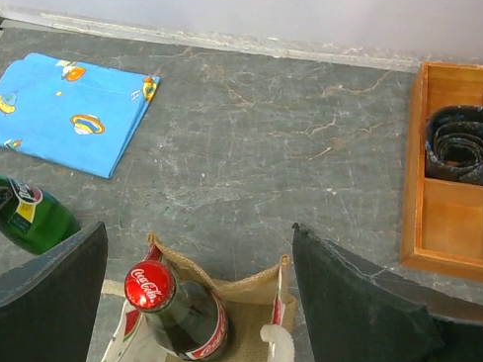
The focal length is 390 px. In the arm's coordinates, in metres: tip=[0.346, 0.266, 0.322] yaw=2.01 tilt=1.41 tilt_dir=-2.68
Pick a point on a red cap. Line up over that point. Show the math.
Red cap: at (149, 284)
Going straight down, the gripper lands at: (247, 346)
Error right in the picture ~ -0.038 m
Error up in the picture ~ 0.000 m
Picture right, in the arm's axes = (cos(yaw), sin(yaw)) = (cos(2.01), sin(2.01)) = (-0.425, 0.905)
Picture up, in the arm's axes = (-sin(yaw), cos(yaw)) = (-0.905, -0.425)
Move = error right * picture right + error up * picture up = -0.038 * (-0.425, 0.905) + 0.000 * (-0.905, -0.425) = (0.016, -0.034) m
Goal = tip + move = (0.346, 0.266) + (0.016, -0.034) = (0.362, 0.232) m
Length of the move = sqrt(0.016**2 + (-0.034)**2) = 0.038 m
Lined up before the move (within 0.02 m)? 0.038 >= 0.02, so no
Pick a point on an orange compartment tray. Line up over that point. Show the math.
Orange compartment tray: at (461, 227)
Going straight down, the gripper lands at: (247, 346)
Error right in the picture ~ 0.248 m
Error up in the picture ~ 0.117 m
Picture right, in the arm's axes = (cos(yaw), sin(yaw)) = (cos(2.01), sin(2.01)) = (-0.425, 0.905)
Picture up, in the arm's axes = (-sin(yaw), cos(yaw)) = (-0.905, -0.425)
Move = error right * picture right + error up * picture up = 0.248 * (-0.425, 0.905) + 0.117 * (-0.905, -0.425) = (-0.211, 0.175) m
Goal = tip + move = (0.346, 0.266) + (-0.211, 0.175) = (0.135, 0.441) m
Length of the move = sqrt((-0.211)**2 + 0.175**2) = 0.274 m
Lined up before the move (within 0.02 m)? 0.274 >= 0.02, so no
